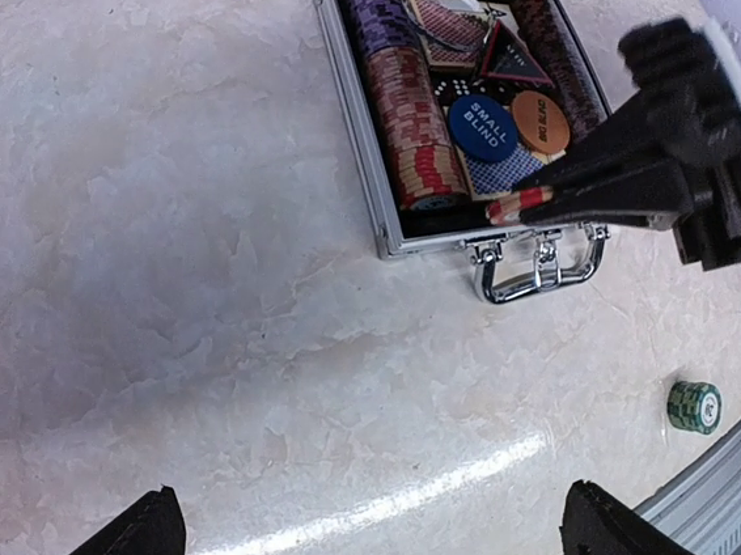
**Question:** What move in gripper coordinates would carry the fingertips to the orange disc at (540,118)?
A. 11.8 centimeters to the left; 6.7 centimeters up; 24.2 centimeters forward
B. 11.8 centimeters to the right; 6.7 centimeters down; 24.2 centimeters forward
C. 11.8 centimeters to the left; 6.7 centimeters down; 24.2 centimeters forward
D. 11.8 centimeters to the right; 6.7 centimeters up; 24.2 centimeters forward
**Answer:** D

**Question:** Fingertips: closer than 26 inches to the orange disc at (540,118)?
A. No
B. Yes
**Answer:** B

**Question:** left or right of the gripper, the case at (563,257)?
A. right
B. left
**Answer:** A

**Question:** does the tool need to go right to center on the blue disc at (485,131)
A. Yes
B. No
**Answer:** A

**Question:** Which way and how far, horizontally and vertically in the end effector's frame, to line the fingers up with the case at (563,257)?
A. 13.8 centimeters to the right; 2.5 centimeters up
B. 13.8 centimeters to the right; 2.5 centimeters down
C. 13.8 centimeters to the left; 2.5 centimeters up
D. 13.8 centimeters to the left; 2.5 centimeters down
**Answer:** B

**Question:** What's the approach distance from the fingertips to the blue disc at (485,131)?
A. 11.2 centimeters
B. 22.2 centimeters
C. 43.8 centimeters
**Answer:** B

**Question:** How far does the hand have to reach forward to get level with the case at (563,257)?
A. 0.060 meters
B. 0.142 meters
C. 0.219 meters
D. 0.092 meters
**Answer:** C

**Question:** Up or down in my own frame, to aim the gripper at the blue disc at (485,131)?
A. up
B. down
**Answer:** A

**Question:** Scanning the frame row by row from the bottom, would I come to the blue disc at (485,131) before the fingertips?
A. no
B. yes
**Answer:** A

